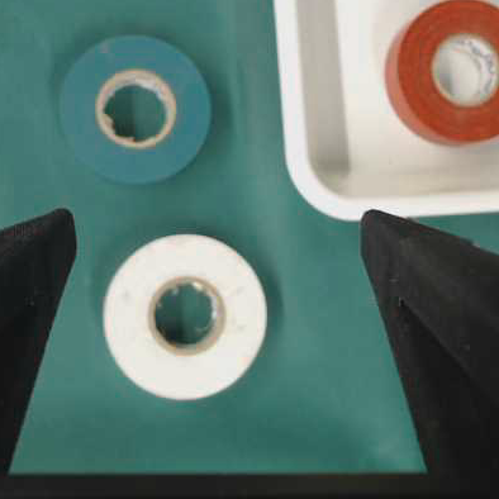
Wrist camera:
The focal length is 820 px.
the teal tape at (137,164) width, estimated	0.07 metres
